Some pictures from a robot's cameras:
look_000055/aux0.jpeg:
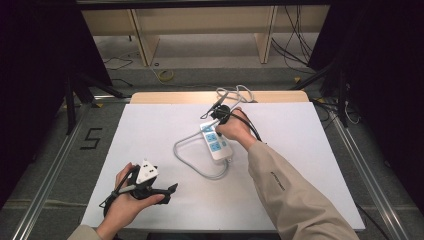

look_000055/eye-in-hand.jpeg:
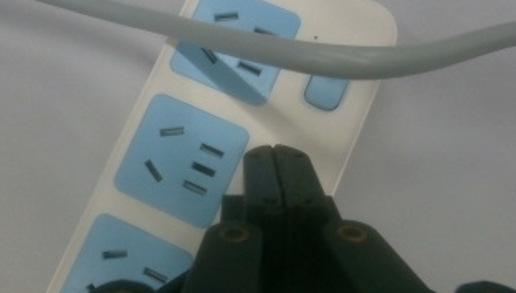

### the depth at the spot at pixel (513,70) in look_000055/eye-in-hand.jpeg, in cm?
15.0

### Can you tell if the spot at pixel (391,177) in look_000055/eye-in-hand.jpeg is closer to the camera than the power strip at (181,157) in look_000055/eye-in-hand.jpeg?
No

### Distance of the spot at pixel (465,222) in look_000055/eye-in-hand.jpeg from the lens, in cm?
14.2

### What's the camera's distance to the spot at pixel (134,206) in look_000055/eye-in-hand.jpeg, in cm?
11.1

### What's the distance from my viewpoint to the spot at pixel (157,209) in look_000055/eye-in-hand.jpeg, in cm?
11.1

